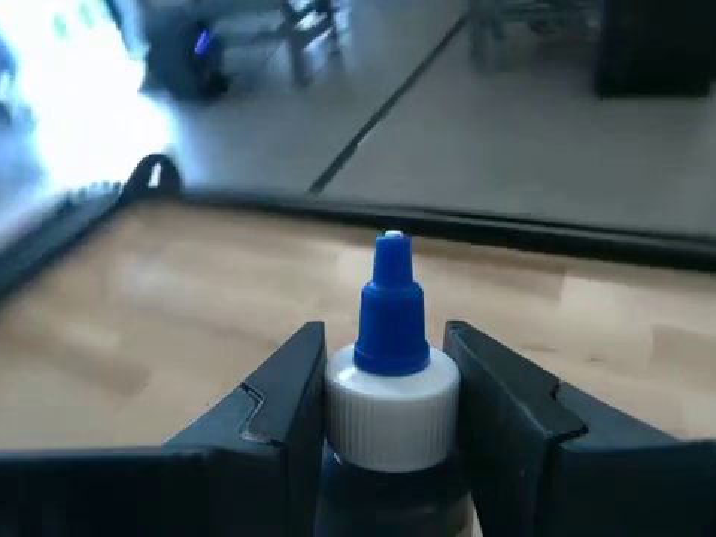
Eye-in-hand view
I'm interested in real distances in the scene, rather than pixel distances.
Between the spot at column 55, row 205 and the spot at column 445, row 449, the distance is 59 cm.
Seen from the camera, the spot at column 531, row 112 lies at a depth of 246 cm.
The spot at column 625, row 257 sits 34 cm from the camera.
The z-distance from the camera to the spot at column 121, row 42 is 352 cm.
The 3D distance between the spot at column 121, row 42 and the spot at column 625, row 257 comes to 407 cm.
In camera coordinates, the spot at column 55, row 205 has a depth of 55 cm.
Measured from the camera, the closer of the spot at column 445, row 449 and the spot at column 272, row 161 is the spot at column 445, row 449.
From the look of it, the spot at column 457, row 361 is 9 cm from the camera.
